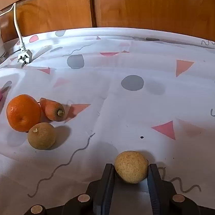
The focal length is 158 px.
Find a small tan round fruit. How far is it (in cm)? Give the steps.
Location: (131, 166)
Edge pixels: (121, 152), (142, 180)
Size in the image = sqrt((142 - 121)**2 + (180 - 152)**2) = 35 px
Real size ~ 2.6 cm
Distance from the camera = focal length * real size / size in the image = 158 * 2.6 / 35 = 11.7 cm
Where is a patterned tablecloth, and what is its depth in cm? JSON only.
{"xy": [210, 106], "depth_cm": 18.1}
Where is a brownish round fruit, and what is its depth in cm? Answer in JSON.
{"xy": [42, 135], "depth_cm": 12.4}
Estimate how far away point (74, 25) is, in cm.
32.2
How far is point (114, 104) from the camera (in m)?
0.18
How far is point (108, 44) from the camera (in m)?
0.28
